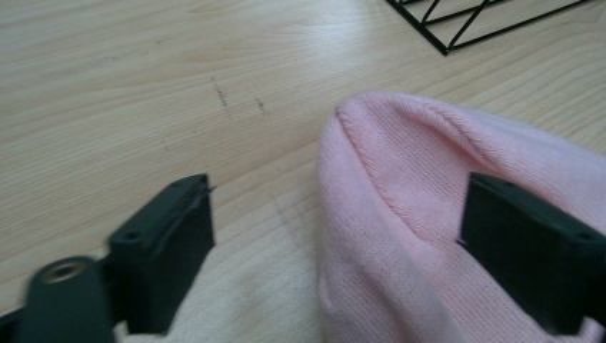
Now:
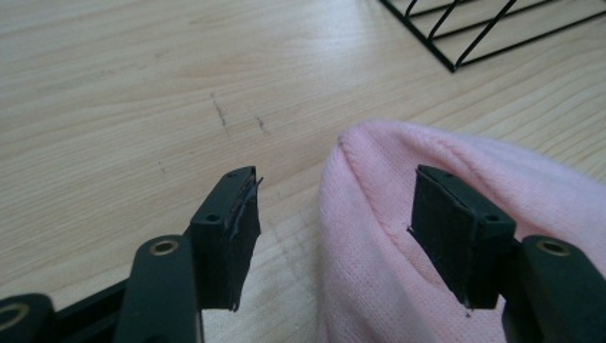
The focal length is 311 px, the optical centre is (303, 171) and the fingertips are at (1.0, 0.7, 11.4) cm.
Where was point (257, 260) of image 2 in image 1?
[257, 231]
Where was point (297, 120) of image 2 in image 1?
[296, 101]
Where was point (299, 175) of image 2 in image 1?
[298, 151]
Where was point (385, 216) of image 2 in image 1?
[380, 181]
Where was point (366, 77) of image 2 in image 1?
[362, 61]
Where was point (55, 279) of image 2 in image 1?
[64, 250]
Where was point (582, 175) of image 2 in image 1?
[578, 146]
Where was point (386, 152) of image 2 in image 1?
[381, 120]
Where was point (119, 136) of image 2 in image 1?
[123, 117]
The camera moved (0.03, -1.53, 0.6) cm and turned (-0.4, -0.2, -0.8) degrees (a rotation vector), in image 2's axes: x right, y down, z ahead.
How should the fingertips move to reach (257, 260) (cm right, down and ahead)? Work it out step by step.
Match in image 1: (257, 231)
Lens distortion: small
Without the rotation = (257, 231) rotated by (0.4, 0.2, 0.8) degrees = (257, 228)
Shift in y = 228 - 260 = -32 px
Pixels from centre = 228 - 171 = 57 px
Depth = (focal length × move down - pixels from centre × move ahead) / shift = (311 × (-1.53) - 57 × 0.6) / (-32) = (-475.83 - 34.2) / (-32) = -510.03 / (-32) = 15.9 cm
Right of the camera = (x - centre x) × depth / focal length = (257 - 303) × 15.9 / 311 = -2.4 cm
Down from the camera = (y - centre y) × depth / focal length = (260 - 171) × 15.9 / 311 = 4.6 cm
From the fingertips = (right, down, depth) - fingertips = (-2.4, 4.6, 15.9) - (1.0, 0.7, 11.4) = (-3.4, 3.9, 4.5) cm
Would the fingertips close on that exact spot? no
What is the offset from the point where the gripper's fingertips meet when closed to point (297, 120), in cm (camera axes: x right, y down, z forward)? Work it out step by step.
Match in image 1: (296, 101)
Lens distortion: small
Without the rotation = (296, 101) rotated by (0.4, 0.2, 0.8) degrees = (298, 99)
Shift in y = 99 - 120 = -21 px
Pixels from centre = 99 - 171 = -72 px
Depth = (focal length × move down - pixels from centre × move ahead) / shift = (311 × (-1.53) - (-72) × 0.6) / (-21) = (-475.83 - (-43.2)) / (-21) = -432.63 / (-21) = 20.6 cm
Right of the camera = (x - centre x) × depth / focal length = (297 - 303) × 20.6 / 311 = -0.4 cm
Down from the camera = (y - centre y) × depth / focal length = (120 - 171) × 20.6 / 311 = -3.4 cm
From the fingertips = (right, down, depth) - fingertips = (-0.4, -3.4, 20.6) - (1.0, 0.7, 11.4) = (-1.4, -4.1, 9.2) cm
Would the fingertips close on that exact spot? no
